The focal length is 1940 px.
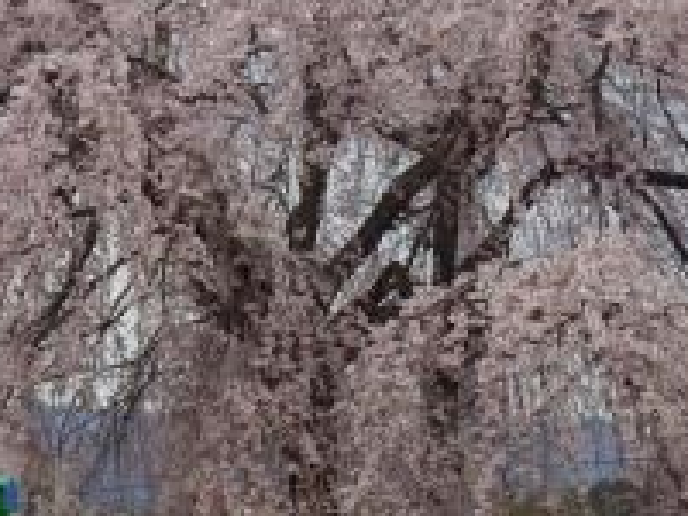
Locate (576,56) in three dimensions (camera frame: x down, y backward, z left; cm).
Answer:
(-135, -1294, -156)

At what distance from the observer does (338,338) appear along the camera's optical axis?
12.8 metres

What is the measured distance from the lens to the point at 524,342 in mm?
11281

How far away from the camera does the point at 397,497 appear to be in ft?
38.0

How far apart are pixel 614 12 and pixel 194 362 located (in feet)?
11.6

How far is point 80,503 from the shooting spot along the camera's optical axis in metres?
13.7

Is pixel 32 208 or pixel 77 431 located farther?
pixel 77 431

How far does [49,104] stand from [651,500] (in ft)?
14.6

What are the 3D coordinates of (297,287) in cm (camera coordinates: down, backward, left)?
(19, -1256, 30)

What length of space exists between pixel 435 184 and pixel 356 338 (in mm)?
1525

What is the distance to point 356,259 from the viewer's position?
13.9 m

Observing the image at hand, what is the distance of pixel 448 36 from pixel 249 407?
284 cm

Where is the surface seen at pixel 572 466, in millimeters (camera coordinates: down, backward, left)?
(1256, -11814, -1384)

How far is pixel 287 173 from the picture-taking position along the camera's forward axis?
42.4 feet

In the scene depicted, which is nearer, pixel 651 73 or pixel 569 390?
pixel 569 390

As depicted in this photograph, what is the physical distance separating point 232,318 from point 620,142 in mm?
3062

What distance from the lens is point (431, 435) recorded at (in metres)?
11.9

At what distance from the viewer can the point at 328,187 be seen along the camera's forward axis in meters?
14.0

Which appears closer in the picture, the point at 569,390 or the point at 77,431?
the point at 569,390

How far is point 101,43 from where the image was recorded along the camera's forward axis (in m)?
12.3

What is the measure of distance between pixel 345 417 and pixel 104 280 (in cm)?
174
